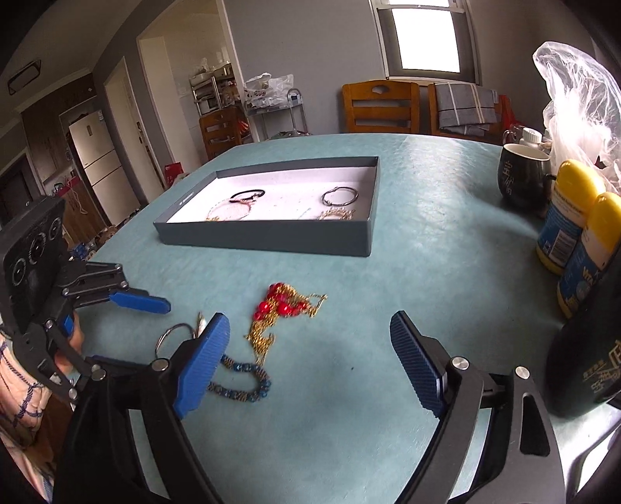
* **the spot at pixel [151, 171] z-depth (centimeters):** 275.7
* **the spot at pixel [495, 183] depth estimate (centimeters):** 28.3
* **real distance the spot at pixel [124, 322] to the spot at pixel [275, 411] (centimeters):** 20.8
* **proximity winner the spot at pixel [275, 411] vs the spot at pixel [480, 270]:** spot at pixel [275, 411]
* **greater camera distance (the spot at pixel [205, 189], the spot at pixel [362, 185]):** spot at pixel [205, 189]
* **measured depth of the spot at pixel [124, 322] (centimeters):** 20.6
